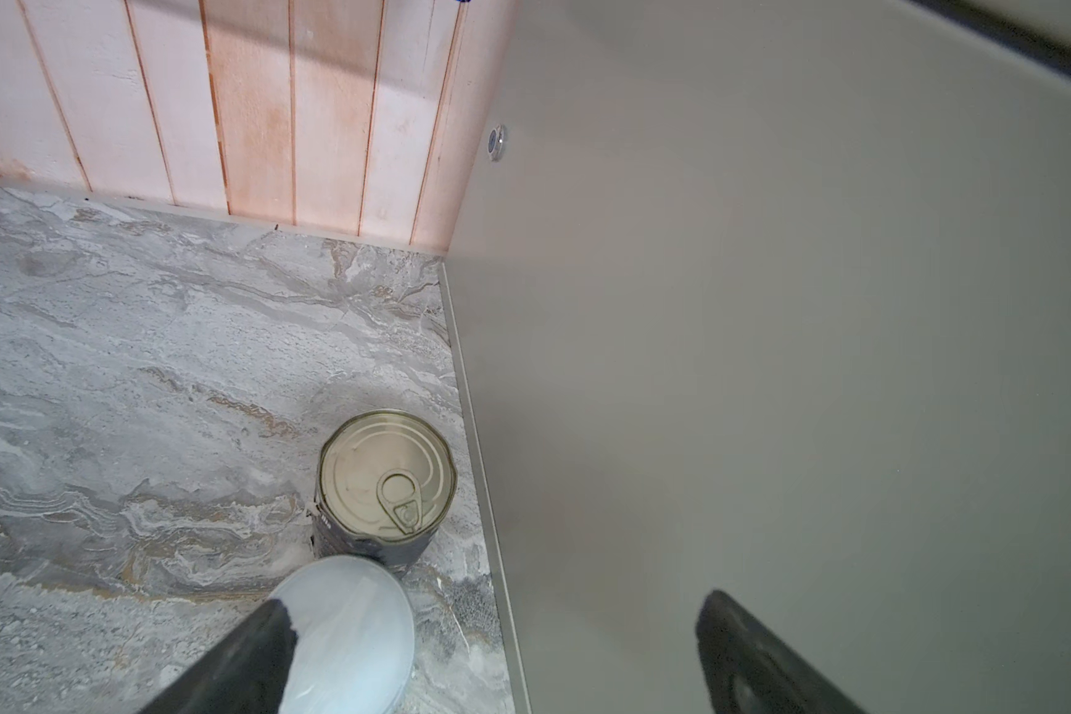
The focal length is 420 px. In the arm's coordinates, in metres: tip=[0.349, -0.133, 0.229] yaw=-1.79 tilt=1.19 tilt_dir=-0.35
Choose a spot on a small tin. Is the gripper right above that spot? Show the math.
Small tin: at (384, 471)
Where the gripper would land: (398, 693)
Offset right in the picture: about -0.024 m
Offset up in the picture: about 0.090 m
Picture right, in the arm's axes = (cos(yaw), sin(yaw)) = (cos(-1.79), sin(-1.79)) = (-0.217, -0.976)
Picture up, in the arm's axes = (-sin(yaw), cos(yaw)) = (0.976, -0.217)
Move = offset right * picture right + offset up * picture up = -0.024 * (-0.217, -0.976) + 0.090 * (0.976, -0.217) = (0.093, 0.004) m
Target = tip + move = (0.349, -0.133) + (0.093, 0.004) = (0.442, -0.129) m
Length of the move = sqrt(0.093^2 + 0.004^2) = 0.093 m
Lined up (within 0.02 m)? 0.093 >= 0.02, so no
